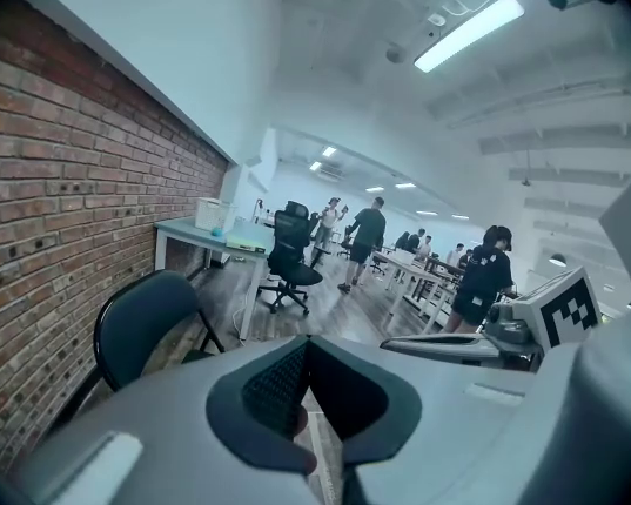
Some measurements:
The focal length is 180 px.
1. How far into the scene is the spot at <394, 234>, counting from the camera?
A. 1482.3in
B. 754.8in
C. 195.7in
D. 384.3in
C
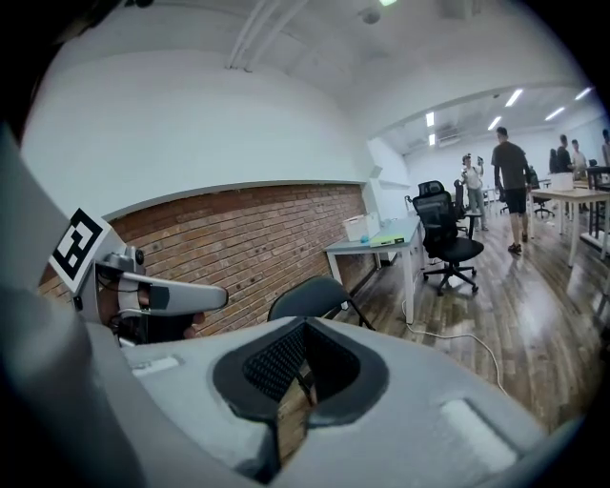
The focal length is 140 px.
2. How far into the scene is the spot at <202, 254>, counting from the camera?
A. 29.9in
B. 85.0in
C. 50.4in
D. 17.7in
A
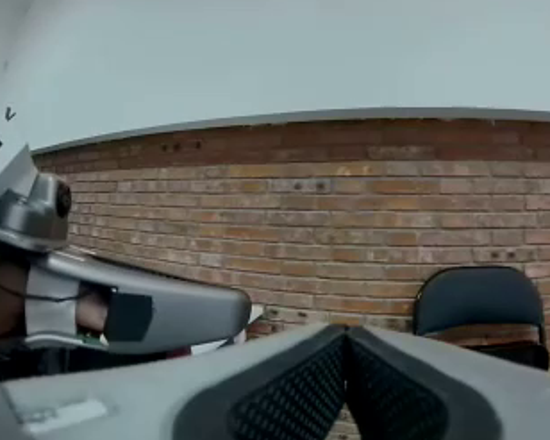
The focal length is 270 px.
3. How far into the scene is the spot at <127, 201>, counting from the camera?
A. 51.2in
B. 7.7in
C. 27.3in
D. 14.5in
A
